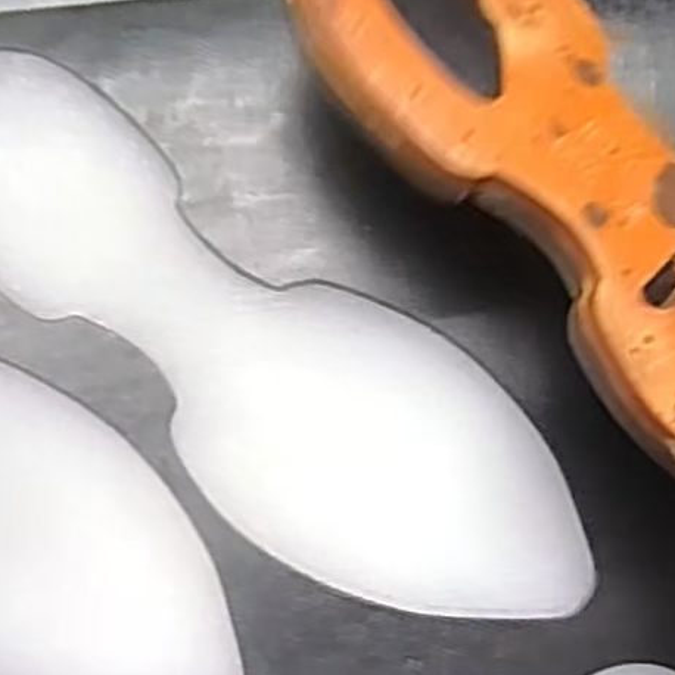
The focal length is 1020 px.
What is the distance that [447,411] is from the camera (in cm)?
37.4

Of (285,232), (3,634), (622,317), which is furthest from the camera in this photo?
(285,232)

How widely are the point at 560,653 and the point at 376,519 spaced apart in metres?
0.08

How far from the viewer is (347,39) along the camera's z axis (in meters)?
0.32

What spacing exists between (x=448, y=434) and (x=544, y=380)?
4.0 centimetres

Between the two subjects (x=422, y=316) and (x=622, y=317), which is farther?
(x=422, y=316)

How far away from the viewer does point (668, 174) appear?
0.33 m

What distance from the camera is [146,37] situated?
391 mm

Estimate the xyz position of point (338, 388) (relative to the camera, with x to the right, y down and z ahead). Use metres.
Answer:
(0.000, 0.019, 0.373)

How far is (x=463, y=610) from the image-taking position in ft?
1.18

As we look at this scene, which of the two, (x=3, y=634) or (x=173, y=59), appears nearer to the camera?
(x=3, y=634)

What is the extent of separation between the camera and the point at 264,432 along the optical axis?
370mm

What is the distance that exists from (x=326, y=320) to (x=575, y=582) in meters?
0.13

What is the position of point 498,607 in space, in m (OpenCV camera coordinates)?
(0.058, 0.098, 0.360)

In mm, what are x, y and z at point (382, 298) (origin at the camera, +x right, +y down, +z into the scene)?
(17, -13, 380)

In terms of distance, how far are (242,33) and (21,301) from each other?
0.13 m

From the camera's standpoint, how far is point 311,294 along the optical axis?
14.88 inches

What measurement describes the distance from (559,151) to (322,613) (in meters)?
0.18

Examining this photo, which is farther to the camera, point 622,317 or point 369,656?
point 369,656

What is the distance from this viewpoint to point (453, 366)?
37.6cm

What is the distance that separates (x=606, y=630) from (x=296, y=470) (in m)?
0.13

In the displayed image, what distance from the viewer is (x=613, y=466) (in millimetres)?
371

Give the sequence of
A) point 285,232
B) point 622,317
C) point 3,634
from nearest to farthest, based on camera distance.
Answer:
point 622,317, point 3,634, point 285,232
